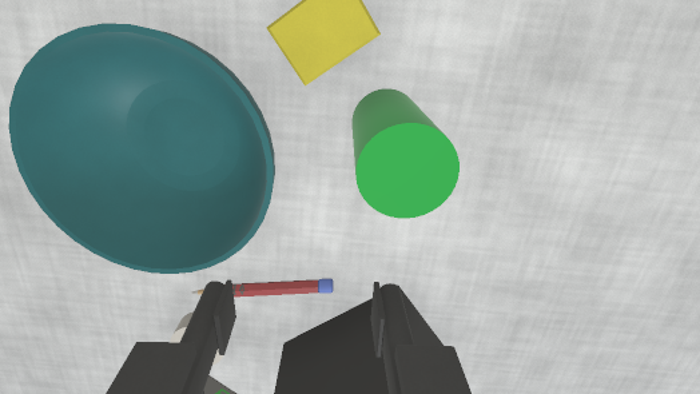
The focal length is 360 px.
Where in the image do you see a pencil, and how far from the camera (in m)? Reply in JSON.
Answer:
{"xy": [281, 287], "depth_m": 0.238}

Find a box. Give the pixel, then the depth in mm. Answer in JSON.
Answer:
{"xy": [339, 369], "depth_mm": 217}

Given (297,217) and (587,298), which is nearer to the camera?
(297,217)

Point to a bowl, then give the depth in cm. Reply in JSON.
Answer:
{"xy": [142, 147], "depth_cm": 19.9}

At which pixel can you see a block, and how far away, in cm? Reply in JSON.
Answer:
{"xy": [323, 28], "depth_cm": 16.3}

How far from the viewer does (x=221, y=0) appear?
0.563ft

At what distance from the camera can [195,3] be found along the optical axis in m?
0.172

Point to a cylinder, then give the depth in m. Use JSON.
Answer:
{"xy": [401, 156], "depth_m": 0.127}

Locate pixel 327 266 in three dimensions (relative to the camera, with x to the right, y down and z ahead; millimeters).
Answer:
(-15, 46, 241)

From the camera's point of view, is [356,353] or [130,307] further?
[130,307]

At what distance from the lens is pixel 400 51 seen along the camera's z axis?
0.603 ft

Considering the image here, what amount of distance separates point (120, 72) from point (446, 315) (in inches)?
9.79

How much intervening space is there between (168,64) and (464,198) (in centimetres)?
17.9

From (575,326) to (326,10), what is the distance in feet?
0.862

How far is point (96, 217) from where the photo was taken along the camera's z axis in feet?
0.605

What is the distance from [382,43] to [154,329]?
254 millimetres

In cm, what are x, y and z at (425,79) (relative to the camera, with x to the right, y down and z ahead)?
(4.0, -6.2, 19.0)

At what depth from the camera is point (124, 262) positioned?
0.586ft

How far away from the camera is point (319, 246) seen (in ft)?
0.767

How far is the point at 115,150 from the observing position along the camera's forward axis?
7.61 inches

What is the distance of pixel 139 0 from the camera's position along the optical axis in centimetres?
17.0
